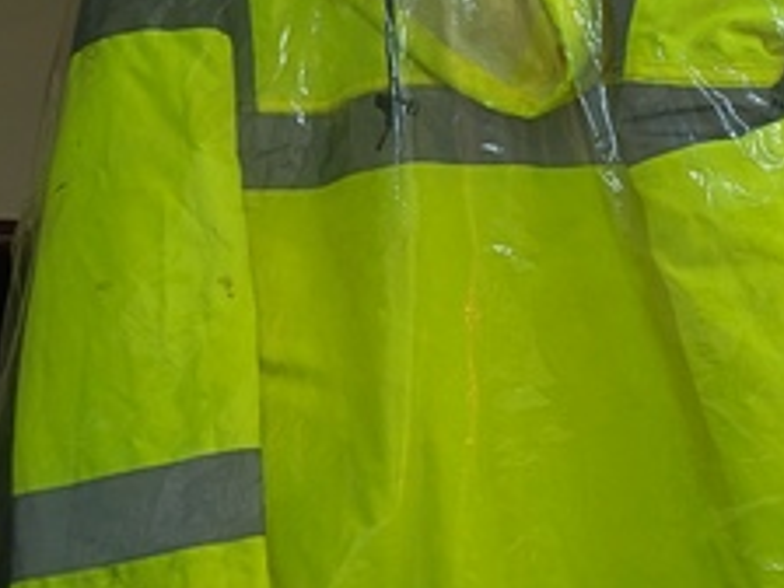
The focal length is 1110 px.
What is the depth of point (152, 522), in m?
0.648
